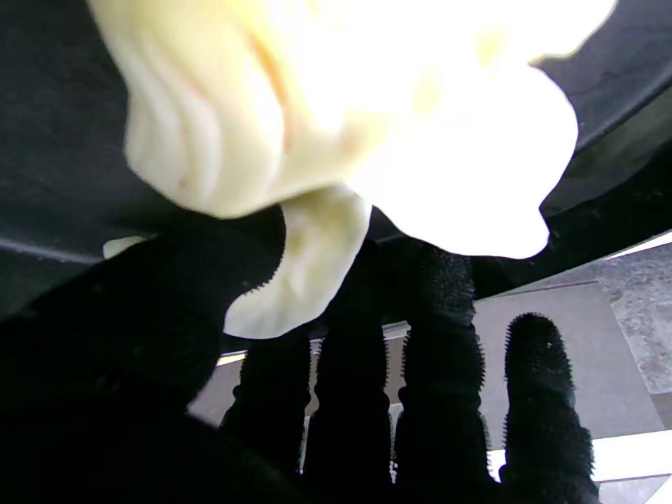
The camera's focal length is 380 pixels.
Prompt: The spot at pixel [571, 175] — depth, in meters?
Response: I'd estimate 0.131 m.

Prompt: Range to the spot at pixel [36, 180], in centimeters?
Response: Somewhere near 7.8 cm.

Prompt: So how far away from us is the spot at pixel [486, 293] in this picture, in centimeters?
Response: Estimated at 16.2 cm.

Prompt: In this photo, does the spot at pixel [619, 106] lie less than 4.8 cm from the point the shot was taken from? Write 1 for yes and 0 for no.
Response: 0

